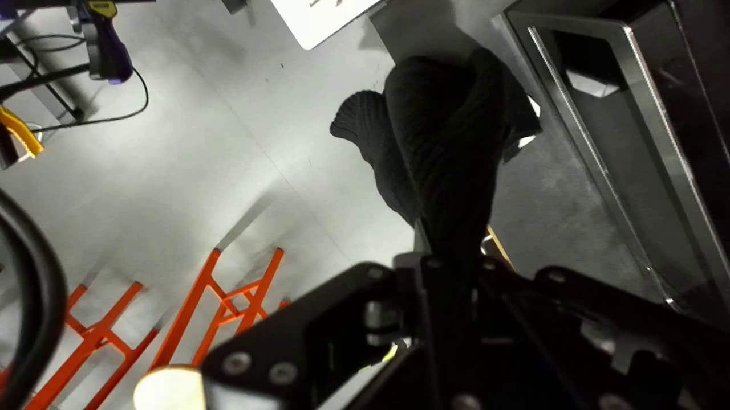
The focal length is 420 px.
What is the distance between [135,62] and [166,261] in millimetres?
861

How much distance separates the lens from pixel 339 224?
70.22 inches

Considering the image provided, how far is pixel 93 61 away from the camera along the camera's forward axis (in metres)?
0.512

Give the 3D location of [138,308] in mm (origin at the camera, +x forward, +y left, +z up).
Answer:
(2024, 1094, -501)

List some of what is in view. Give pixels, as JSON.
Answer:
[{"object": "cloth", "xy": [447, 136]}]

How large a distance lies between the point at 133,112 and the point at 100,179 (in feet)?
1.147

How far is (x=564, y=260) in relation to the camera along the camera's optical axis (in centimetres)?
74.0

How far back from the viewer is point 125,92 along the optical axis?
1550mm

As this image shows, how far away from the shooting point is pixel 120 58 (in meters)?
0.547

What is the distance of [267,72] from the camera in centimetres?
150.1

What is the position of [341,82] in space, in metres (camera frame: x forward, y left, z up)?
(1.510, 0.086, 0.444)

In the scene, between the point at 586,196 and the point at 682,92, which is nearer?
the point at 682,92

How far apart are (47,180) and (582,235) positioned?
6.461 feet

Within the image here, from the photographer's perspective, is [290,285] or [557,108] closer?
[557,108]

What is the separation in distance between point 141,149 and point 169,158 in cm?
11.0

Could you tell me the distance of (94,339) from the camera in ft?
5.755

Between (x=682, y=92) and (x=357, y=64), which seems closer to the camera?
(x=682, y=92)

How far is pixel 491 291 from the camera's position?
113mm
